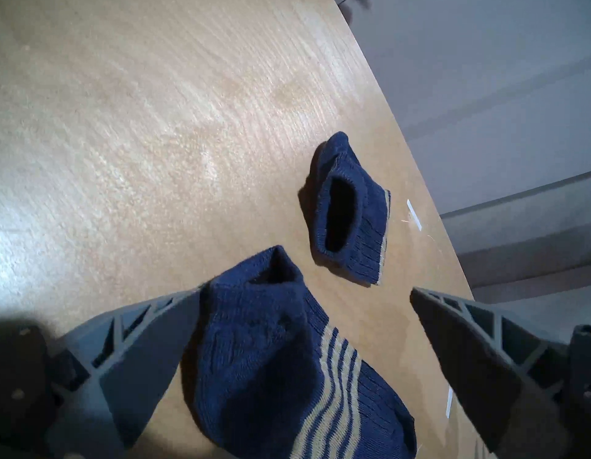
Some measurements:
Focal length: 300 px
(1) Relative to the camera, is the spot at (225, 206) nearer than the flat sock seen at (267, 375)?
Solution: No
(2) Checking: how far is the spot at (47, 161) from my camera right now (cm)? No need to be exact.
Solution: 9 cm
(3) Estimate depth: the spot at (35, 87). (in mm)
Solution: 93 mm
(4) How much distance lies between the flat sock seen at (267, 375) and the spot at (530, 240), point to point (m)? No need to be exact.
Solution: 2.19 m
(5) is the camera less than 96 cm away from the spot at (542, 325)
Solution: No
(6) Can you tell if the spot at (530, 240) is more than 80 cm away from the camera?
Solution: Yes
